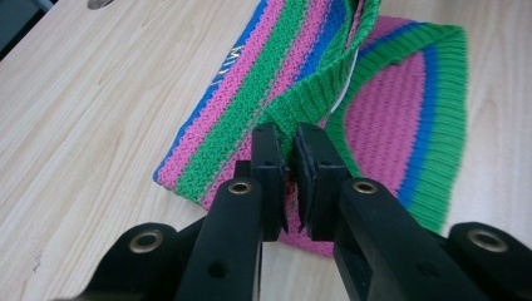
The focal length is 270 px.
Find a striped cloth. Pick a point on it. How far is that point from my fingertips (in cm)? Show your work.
Where the fingertips would meet: pixel (290, 155), depth ~ 11.2 cm
Striped cloth: pixel (285, 78), depth ~ 15.9 cm
Forward = object depth - fingertip depth = 15.9 - 11.2 = 4.7 cm
Right of the fingertips ~ 0.1 cm
Down from the fingertips ~ -4.4 cm
Total distance = sqrt(forward**2 + right**2 + down**2) = sqrt(4.7**2 + 0.1**2 + (-4.4)**2) = 6.4 cm
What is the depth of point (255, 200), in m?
0.068
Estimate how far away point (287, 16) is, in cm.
17.8
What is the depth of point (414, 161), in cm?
14.4
